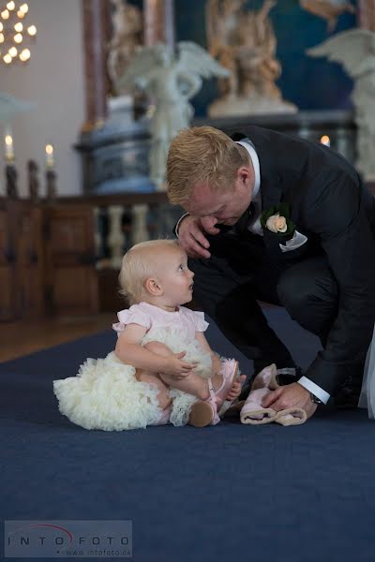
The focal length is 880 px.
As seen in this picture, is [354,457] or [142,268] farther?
[142,268]

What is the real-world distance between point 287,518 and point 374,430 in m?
0.82

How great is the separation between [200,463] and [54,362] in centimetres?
217

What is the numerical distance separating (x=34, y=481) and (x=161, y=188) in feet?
23.9

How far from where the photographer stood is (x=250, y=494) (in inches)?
68.6

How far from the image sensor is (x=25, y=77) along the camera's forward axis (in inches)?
433

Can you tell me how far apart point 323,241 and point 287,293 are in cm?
24

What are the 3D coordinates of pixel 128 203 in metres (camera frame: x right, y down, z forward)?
(-0.53, -0.71, 8.02)

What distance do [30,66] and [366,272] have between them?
30.6 ft

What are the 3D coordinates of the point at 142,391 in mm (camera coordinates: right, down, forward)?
(-122, 303, 2414)

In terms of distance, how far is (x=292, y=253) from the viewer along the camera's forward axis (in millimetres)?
2598

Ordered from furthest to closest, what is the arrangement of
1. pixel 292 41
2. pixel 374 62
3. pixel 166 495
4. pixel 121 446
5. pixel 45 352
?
pixel 292 41 > pixel 374 62 > pixel 45 352 > pixel 121 446 > pixel 166 495

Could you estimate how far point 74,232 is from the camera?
7.34m

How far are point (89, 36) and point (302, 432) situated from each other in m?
9.15

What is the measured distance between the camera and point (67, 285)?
7309mm

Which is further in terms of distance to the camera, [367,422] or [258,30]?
[258,30]

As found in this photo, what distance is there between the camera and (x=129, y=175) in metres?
10.4

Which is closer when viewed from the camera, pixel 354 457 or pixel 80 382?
pixel 354 457

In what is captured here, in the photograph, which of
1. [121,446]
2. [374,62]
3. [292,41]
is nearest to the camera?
[121,446]

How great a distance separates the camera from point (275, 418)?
7.89ft

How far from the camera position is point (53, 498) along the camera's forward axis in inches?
68.9

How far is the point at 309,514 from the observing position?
1.60m

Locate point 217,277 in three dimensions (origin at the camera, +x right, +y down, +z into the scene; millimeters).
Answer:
(95, -11, 2830)
